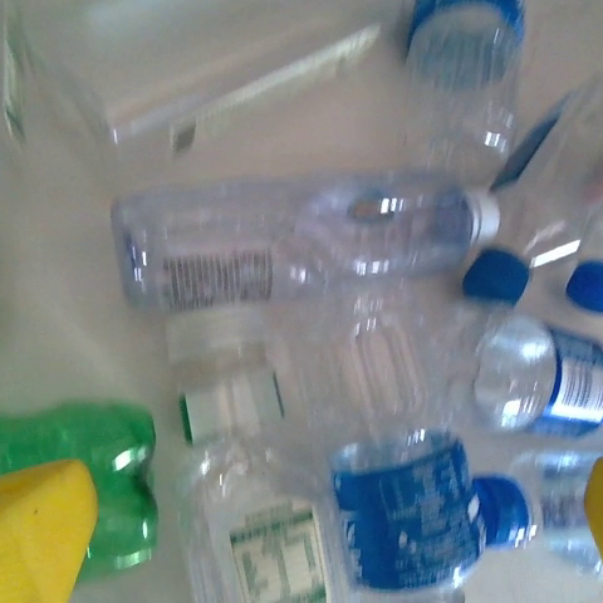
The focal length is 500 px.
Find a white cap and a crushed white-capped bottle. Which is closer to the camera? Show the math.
White cap: at (485, 207), depth: about 25.1 cm
Crushed white-capped bottle: at (236, 241), depth: about 19.0 cm
Compare the depths: 19.0 < 25.1
Closer: crushed white-capped bottle
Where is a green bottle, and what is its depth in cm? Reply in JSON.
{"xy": [108, 434], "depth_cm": 16.4}
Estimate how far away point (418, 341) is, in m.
0.214
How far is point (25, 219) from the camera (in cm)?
21.1
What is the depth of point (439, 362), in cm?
23.3
